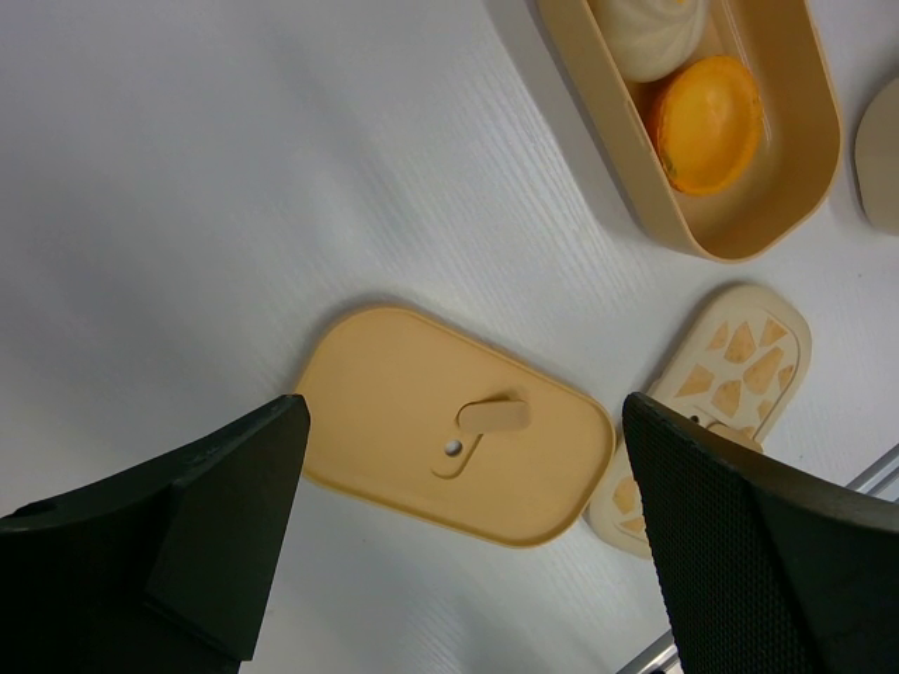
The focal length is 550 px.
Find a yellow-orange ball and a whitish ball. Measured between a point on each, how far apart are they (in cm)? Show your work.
Yellow-orange ball: pixel (710, 118), depth ≈ 26.6 cm
Whitish ball: pixel (660, 34), depth ≈ 23.6 cm
Difference across the image ≈ 4.3 cm
Depth difference = 26.6 − 23.6 = 3.0 cm
Distance = √(difference across the image² + depth difference²) = √(4.3² + 3.0²) = 5.2 cm
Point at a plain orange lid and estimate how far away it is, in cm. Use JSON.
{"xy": [409, 423], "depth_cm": 28.6}
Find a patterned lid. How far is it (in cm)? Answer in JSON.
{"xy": [731, 365], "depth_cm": 33.9}
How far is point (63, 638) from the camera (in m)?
0.06
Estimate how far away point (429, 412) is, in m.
0.29
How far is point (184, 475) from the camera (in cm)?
9.0
